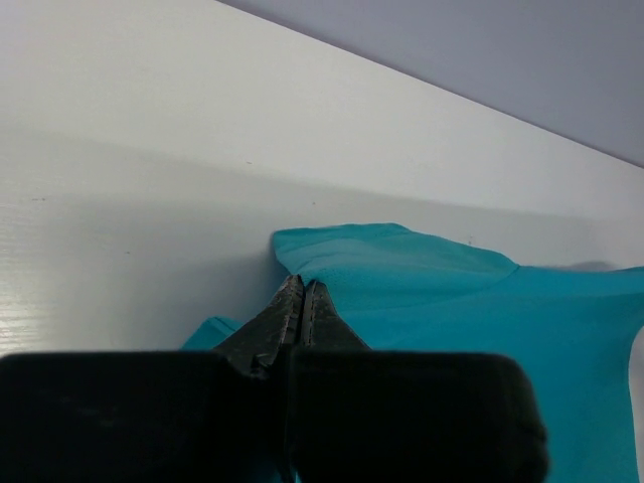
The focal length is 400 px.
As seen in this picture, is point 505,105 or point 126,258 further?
point 505,105

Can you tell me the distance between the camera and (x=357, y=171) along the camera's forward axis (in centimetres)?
30.6

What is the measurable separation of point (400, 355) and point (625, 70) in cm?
44.6

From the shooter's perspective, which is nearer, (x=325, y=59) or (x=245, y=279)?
(x=245, y=279)

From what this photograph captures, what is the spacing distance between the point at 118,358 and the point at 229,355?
4.5 cm

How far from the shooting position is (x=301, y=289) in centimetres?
13.2

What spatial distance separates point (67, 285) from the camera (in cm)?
19.5

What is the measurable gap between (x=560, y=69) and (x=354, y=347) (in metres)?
0.382

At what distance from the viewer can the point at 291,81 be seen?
0.925ft

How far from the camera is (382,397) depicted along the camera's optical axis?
3.2 centimetres

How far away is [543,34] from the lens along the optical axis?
11.85 inches

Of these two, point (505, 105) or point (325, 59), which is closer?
point (325, 59)

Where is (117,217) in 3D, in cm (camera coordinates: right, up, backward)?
(-11.0, 1.5, -21.1)

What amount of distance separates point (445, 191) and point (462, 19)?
0.454ft

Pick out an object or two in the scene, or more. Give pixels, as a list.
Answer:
- t-shirt [483,302]

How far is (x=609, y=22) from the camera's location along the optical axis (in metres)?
0.289

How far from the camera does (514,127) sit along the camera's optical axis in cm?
43.9

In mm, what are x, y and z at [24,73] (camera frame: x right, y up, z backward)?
(-149, 86, -195)
